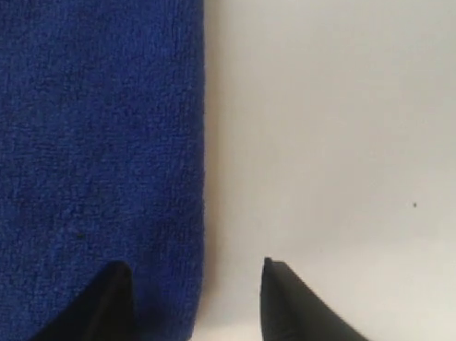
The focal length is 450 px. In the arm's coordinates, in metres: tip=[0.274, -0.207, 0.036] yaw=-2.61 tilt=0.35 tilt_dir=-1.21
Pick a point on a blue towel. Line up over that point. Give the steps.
Blue towel: pixel (49, 87)
Where the gripper would land: (194, 283)
Error right in the image ≈ -0.040 m
Error up in the image ≈ 0.056 m
Image right, in the arm's axes = (cos(yaw), sin(yaw)) = (cos(-2.61), sin(-2.61)) = (-0.862, -0.507)
Image up, in the arm's axes = (-sin(yaw), cos(yaw)) = (0.507, -0.862)
Move = error right × image right + error up × image up = -0.040 × (-0.862, -0.507) + 0.056 × (0.507, -0.862) = (0.063, -0.028) m
Goal = tip + move = (0.274, -0.207) + (0.063, -0.028) = (0.337, -0.235) m
Length of the move = √(0.063² + (-0.028)²) = 0.069 m
Lined up to begin with (within 0.02 m)? 0.069 ≥ 0.02, so no
